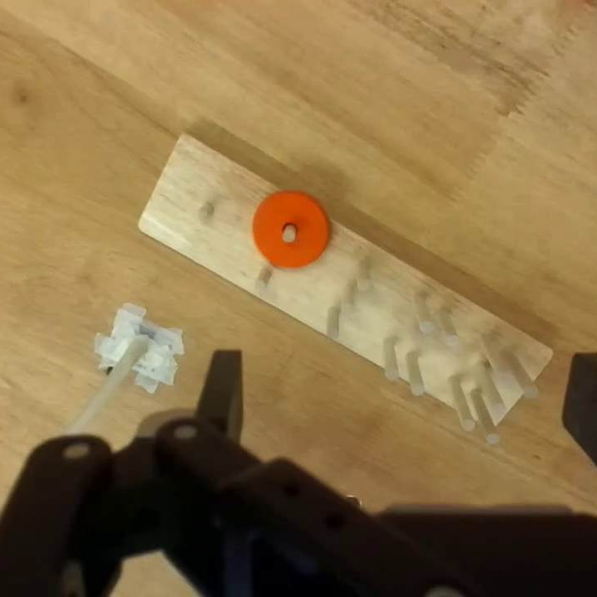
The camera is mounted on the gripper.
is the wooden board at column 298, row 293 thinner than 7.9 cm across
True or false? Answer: True.
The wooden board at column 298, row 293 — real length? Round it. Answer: 22 cm.
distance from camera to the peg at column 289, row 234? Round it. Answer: 28 cm.
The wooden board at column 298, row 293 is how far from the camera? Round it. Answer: 31 cm.
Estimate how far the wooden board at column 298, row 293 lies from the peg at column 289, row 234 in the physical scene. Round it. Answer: 4 cm.
